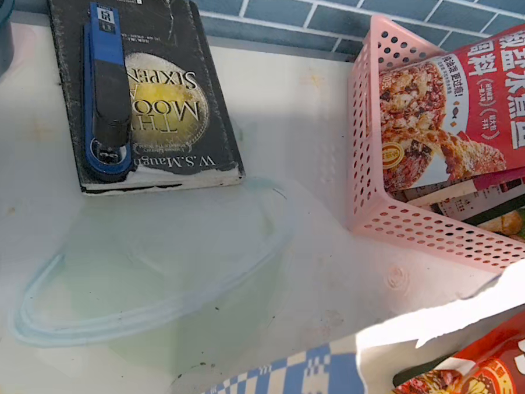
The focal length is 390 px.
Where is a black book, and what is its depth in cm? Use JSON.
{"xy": [167, 95], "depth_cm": 38.9}
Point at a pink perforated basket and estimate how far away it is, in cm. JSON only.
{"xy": [400, 224], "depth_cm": 43.2}
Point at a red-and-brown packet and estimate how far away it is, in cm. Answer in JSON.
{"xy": [482, 109], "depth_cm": 41.5}
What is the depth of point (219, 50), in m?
0.46
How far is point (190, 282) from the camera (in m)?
0.36
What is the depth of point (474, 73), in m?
0.43
